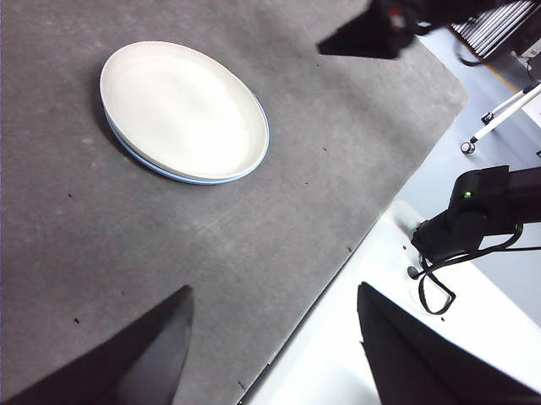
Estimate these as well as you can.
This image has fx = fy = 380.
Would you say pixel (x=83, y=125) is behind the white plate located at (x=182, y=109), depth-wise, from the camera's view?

no

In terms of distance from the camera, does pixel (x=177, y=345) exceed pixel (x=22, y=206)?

no

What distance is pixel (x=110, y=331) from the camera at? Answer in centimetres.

I'd say 33.7 centimeters.

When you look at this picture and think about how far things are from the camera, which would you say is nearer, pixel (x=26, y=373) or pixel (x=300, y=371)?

pixel (x=26, y=373)

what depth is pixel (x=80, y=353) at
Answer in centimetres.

Looks like 31.9 centimeters.

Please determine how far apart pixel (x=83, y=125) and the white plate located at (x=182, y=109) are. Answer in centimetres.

~11.9 centimeters

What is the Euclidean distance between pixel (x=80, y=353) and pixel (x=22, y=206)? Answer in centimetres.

14.4 centimeters

